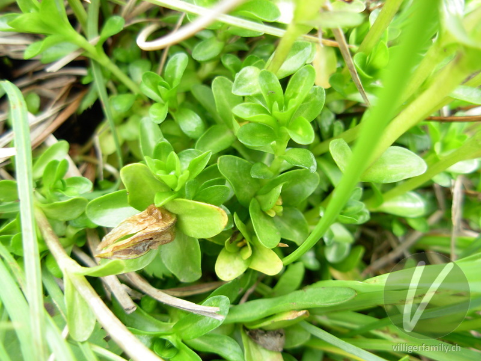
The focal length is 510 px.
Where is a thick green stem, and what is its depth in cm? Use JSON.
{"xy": [424, 103], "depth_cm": 7.7}
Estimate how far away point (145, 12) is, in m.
0.115
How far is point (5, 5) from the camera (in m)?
0.111
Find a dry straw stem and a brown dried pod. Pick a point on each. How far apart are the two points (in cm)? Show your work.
Dry straw stem: at (172, 299), depth ≈ 9.1 cm
Brown dried pod: at (139, 234), depth ≈ 8.3 cm
Difference in the image plane ≈ 1.3 cm
Depth difference = 9.1 - 8.3 = 0.8 cm
Distance = √(difference in the image plane² + depth difference²) = √(1.3² + 0.8²) = 1.5 cm
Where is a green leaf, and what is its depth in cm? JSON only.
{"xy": [290, 302], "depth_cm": 9.2}
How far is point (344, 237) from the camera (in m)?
0.106
